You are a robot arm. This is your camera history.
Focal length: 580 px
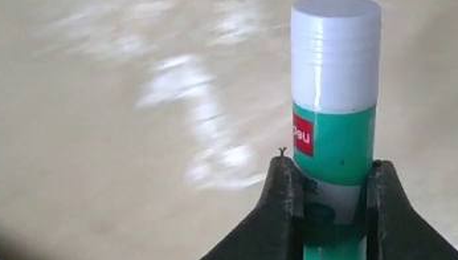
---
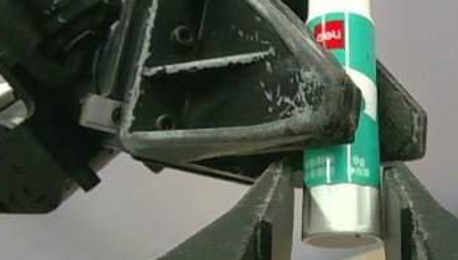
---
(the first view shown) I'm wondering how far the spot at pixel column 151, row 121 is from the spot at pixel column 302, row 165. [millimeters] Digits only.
124

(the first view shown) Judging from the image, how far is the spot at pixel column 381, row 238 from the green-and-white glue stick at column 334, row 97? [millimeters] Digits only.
36

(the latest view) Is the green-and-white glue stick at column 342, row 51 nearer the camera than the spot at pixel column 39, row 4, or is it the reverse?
green-and-white glue stick at column 342, row 51

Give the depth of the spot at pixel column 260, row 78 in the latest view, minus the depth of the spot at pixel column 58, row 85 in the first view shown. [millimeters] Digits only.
-110

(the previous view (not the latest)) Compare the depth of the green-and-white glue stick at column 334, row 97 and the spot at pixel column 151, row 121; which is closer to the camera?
green-and-white glue stick at column 334, row 97

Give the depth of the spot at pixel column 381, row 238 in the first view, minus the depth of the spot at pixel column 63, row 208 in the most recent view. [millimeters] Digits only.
-725

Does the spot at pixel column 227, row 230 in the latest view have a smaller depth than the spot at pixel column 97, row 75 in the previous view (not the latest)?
Yep.

